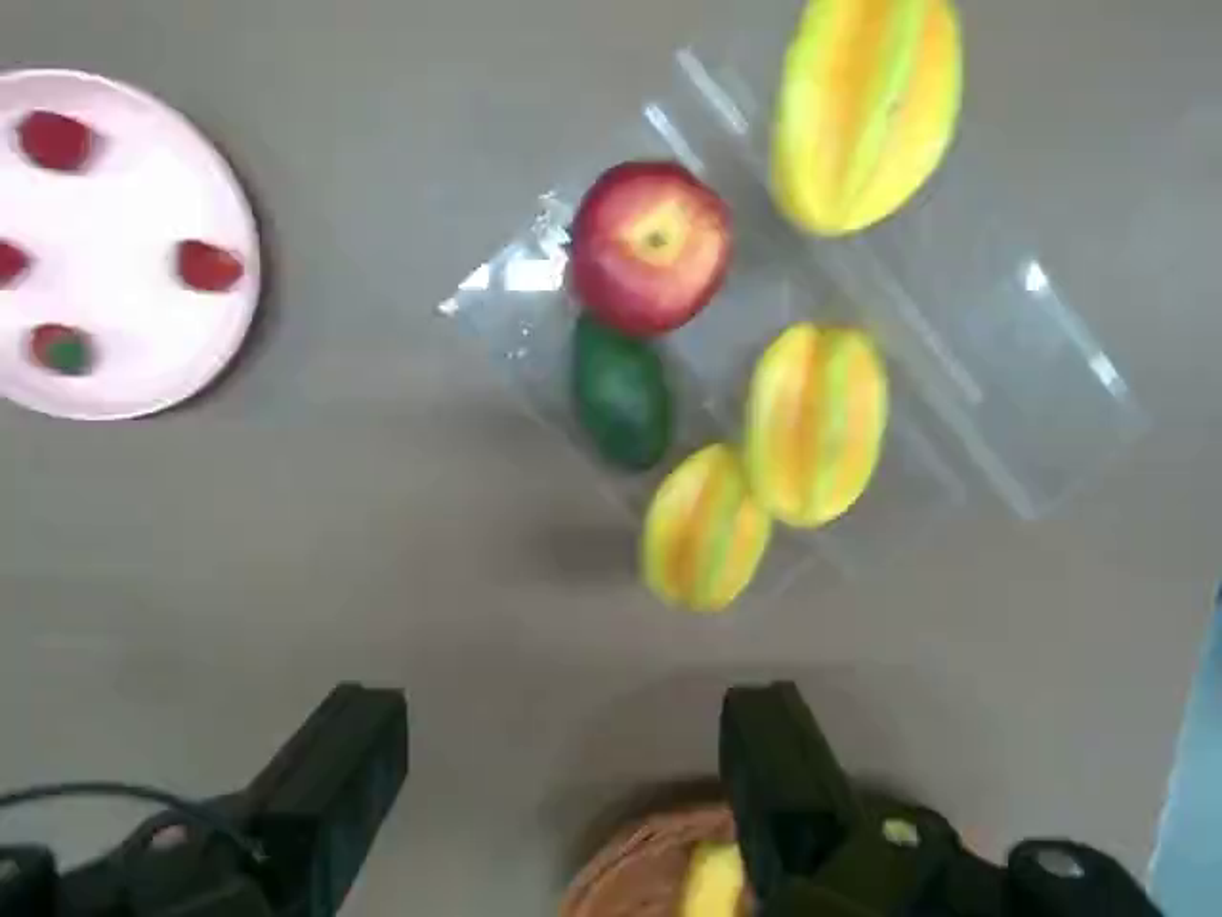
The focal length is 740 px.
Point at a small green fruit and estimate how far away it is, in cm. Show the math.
Location: (621, 392)
Edges: (571, 391), (671, 391)
Size in the image = 671 - 571 = 100 px
True size ≈ 5.6 cm
Distance from the camera = focal length * true size / size in the image = 740 * 5.6 / 100 = 41.4 cm
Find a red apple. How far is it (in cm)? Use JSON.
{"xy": [652, 245], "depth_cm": 32.3}
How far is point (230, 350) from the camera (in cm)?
45.1
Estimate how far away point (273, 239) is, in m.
0.459
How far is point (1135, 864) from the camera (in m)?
0.601
